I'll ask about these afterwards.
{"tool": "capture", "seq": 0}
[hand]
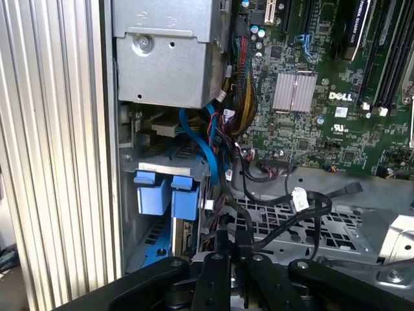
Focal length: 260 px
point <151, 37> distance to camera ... 0.171 meters
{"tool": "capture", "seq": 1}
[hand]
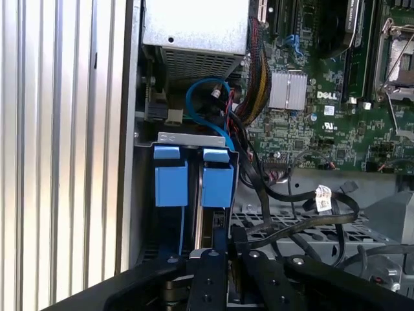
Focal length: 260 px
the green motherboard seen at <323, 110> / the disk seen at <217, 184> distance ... 0.213 meters
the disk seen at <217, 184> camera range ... 0.170 meters
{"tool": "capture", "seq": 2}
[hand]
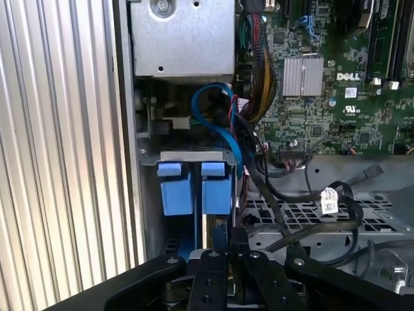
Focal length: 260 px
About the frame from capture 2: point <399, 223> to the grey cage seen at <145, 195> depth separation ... 0.066 meters
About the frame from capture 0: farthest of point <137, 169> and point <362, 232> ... Point <362, 232>
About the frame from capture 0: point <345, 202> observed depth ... 0.347 meters
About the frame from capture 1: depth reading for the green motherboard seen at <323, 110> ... 0.314 meters
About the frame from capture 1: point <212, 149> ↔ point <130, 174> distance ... 0.055 meters
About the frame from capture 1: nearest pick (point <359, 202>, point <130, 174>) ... Point <130, 174>
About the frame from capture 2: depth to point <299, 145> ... 0.310 meters
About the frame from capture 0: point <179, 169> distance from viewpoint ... 0.209 meters
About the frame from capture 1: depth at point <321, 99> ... 0.312 meters
